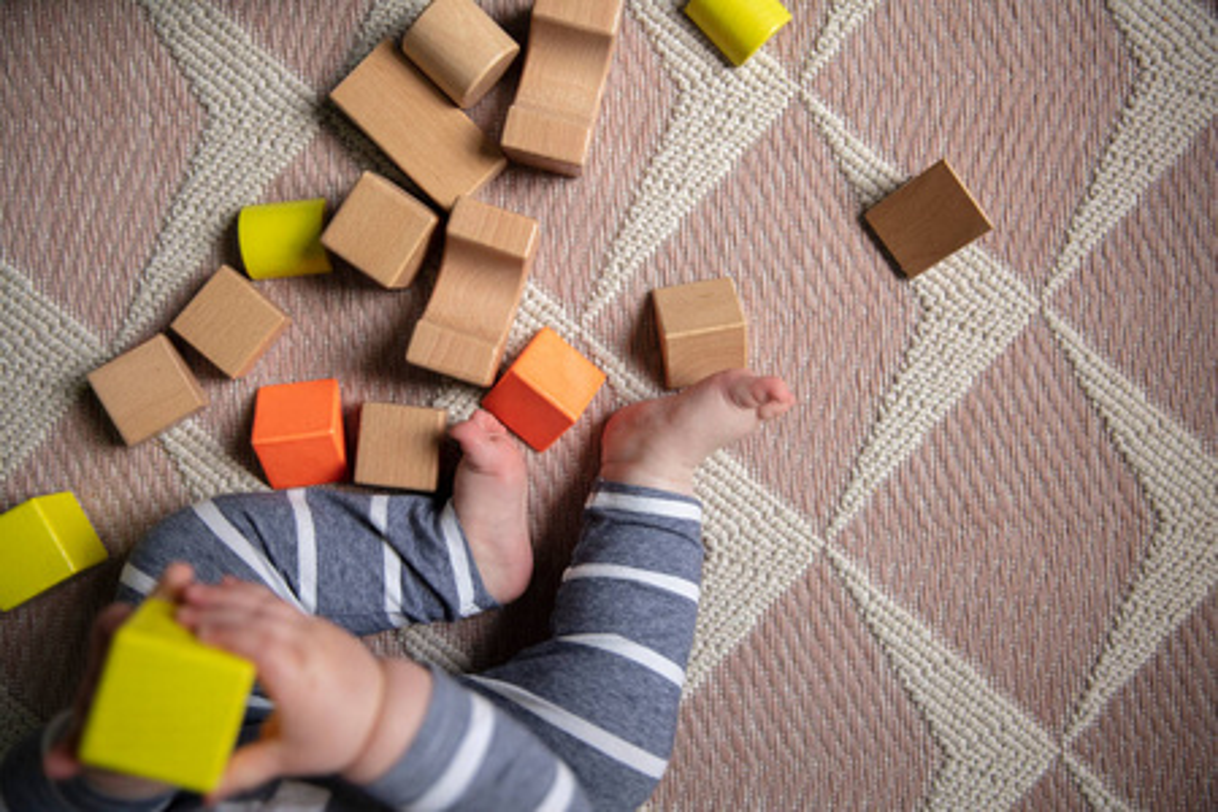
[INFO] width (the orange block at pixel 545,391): 4 centimetres
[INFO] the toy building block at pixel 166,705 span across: 5 centimetres
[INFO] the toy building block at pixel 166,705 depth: 40 centimetres
